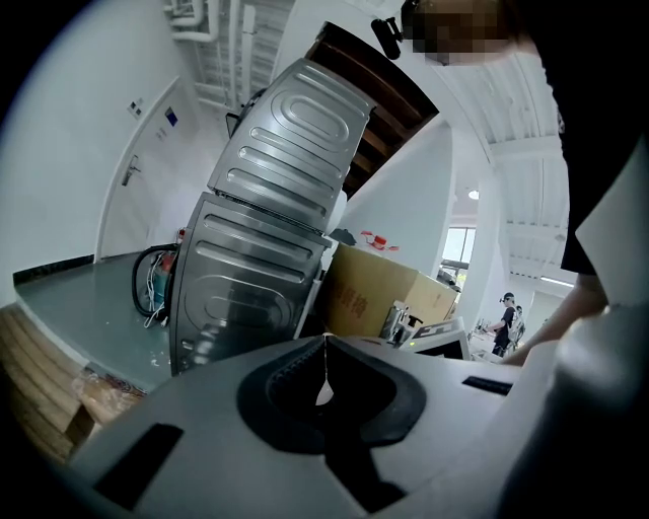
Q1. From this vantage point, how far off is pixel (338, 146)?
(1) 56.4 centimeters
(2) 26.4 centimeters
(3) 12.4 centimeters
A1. (1)

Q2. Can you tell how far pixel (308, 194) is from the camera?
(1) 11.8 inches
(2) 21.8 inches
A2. (2)

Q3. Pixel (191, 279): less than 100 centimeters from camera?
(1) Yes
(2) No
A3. (1)

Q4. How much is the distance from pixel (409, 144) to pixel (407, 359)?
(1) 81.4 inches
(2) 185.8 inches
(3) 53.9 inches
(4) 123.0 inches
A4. (1)

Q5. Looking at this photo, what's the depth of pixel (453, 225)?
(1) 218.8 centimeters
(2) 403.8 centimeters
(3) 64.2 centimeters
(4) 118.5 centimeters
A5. (2)

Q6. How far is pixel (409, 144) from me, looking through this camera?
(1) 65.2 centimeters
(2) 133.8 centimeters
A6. (2)

